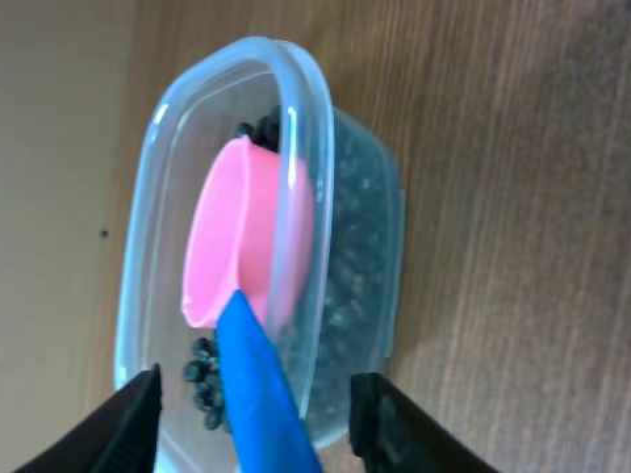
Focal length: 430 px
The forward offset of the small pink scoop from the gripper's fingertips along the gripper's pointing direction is 2.4 in.
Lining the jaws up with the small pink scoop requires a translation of 0.2 in left and 1.2 in up.
